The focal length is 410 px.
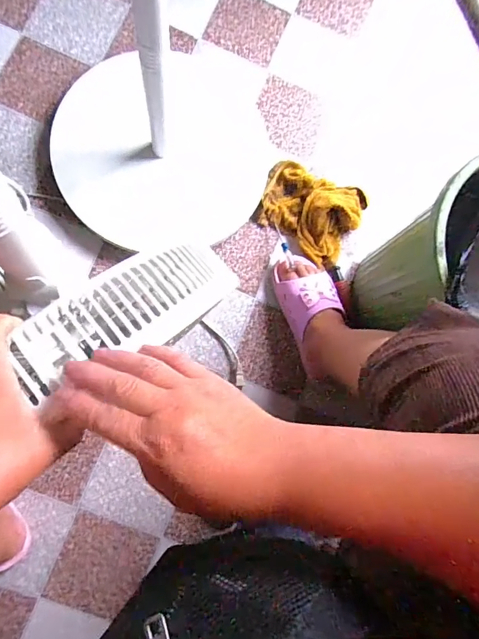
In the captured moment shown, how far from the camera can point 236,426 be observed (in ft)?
0.842

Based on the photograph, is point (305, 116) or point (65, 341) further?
point (305, 116)

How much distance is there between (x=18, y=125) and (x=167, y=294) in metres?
0.571

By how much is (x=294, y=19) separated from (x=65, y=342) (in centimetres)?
79.9

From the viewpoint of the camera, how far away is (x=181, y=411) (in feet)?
0.831

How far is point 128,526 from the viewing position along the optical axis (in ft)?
2.159

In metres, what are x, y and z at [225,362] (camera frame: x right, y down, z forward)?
(-0.024, 0.074, 0.705)

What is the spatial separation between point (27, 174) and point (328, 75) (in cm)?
58.6

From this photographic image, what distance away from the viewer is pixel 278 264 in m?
0.717

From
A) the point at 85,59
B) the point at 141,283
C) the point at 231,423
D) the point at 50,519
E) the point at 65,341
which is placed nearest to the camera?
the point at 231,423

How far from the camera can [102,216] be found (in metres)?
0.681

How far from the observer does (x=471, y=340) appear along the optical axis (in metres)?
0.331

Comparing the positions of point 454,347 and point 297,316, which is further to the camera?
point 297,316

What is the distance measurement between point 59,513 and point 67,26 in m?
0.835

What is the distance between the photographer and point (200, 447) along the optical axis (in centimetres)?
24.5

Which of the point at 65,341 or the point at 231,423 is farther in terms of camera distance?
the point at 65,341

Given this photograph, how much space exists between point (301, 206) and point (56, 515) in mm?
658

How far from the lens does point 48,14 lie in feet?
2.383

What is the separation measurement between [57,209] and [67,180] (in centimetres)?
5.5

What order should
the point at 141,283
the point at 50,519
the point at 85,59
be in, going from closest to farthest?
the point at 141,283, the point at 50,519, the point at 85,59

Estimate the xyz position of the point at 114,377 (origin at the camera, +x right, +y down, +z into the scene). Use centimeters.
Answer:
(-8.1, 3.8, 26.5)

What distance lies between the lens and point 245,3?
764mm

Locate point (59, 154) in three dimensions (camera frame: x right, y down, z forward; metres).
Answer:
(-0.291, -0.266, 0.658)
